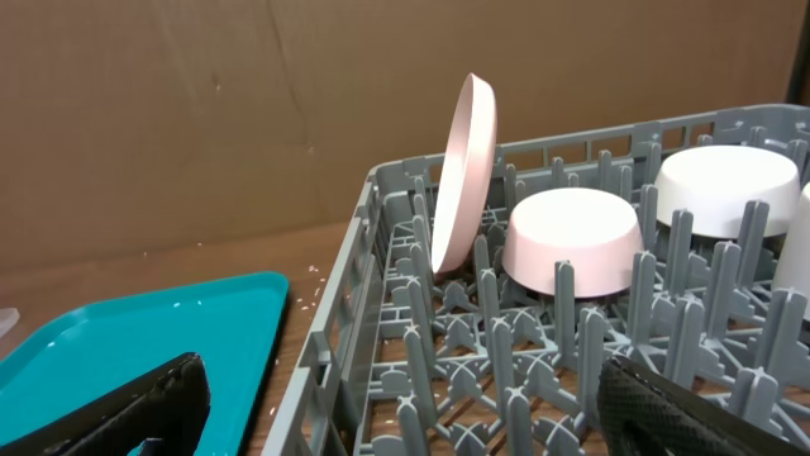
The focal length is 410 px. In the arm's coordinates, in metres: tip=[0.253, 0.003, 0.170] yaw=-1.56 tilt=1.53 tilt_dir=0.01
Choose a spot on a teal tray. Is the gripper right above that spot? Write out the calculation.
Teal tray: pixel (211, 318)
Where the gripper would land: below the image
Gap right in the image: about -0.247 m
Gap up in the image: about 0.290 m
Image right, in the arm's axes = (cos(yaw), sin(yaw)) = (cos(-1.56), sin(-1.56)) = (0.011, -1.000)
Image up, in the arm's axes = (-sin(yaw), cos(yaw)) = (1.000, 0.011)
Move = gap right * image right + gap up * image up = -0.247 * (0.011, -1.000) + 0.290 * (1.000, 0.011) = (0.287, 0.250) m
Goal = tip + move = (0.253, 0.003) + (0.287, 0.250) = (0.540, 0.253) m
Distance to move = sqrt(0.287^2 + 0.250^2) = 0.381 m
Lined up (within 0.02 m)? 0.381 >= 0.02, so no
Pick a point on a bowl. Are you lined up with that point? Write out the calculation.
Bowl: pixel (572, 223)
Where the gripper would land: below the image
Gap right in the image: about 0.119 m
Gap up in the image: about 0.219 m
Image right, in the arm's axes = (cos(yaw), sin(yaw)) = (cos(-1.56), sin(-1.56)) = (0.011, -1.000)
Image up, in the arm's axes = (-sin(yaw), cos(yaw)) = (1.000, 0.011)
Move = gap right * image right + gap up * image up = 0.119 * (0.011, -1.000) + 0.219 * (1.000, 0.011) = (0.220, -0.117) m
Goal = tip + move = (0.253, 0.003) + (0.220, -0.117) = (0.473, -0.114) m
Distance to move = sqrt(0.220^2 + (-0.117)^2) = 0.249 m
Lined up (within 0.02 m)? 0.249 >= 0.02, so no
